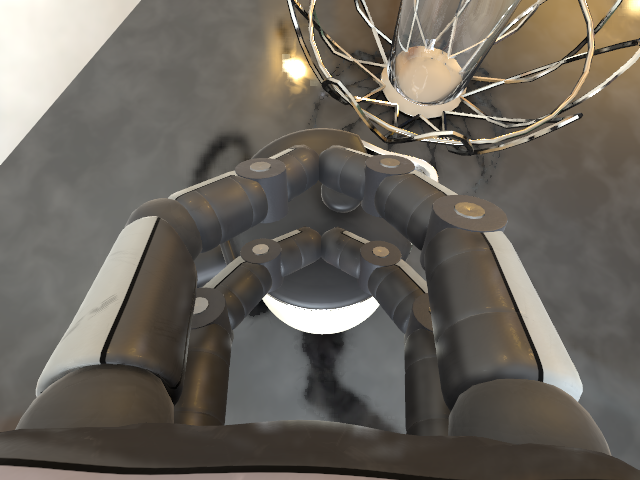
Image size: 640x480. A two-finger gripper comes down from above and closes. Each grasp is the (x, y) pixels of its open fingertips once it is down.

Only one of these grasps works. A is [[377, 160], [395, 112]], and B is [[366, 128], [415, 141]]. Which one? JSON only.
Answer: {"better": "A", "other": "too_narrow"}

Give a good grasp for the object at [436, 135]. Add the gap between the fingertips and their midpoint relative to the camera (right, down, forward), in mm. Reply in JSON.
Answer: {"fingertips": [[382, 151], [396, 123]], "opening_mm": 36, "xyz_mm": [72, -107, 334]}

